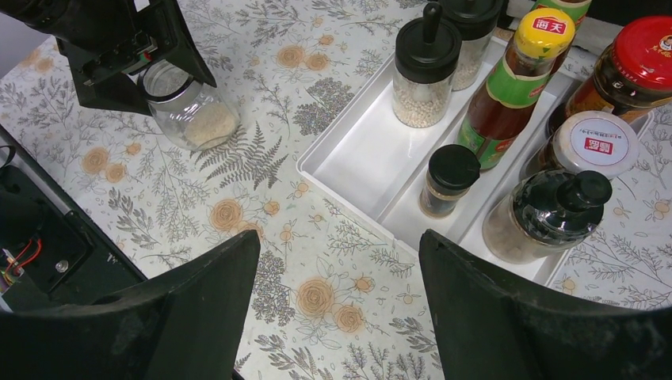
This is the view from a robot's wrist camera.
> How much approach distance remains between the fingertips and the tray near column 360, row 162?
About 20.9 centimetres, forward only.
> I wonder which is closer to the gripper fingertips, the yellow-capped sauce bottle or the white-lidded jar near column 590, row 146.
Looks like the yellow-capped sauce bottle.
> Sideways, where's the red-lidded jar near column 633, row 67 compared to the fingertips?
22.6 centimetres to the right, more or less.
> Distance from the end of the fingers to the small black-capped jar near column 448, row 180, please.
The small black-capped jar near column 448, row 180 is 16.0 centimetres away.
> What's the approach-axis offset to the red-lidded jar near column 633, row 67 from the fingertips?
16.0 centimetres ahead.
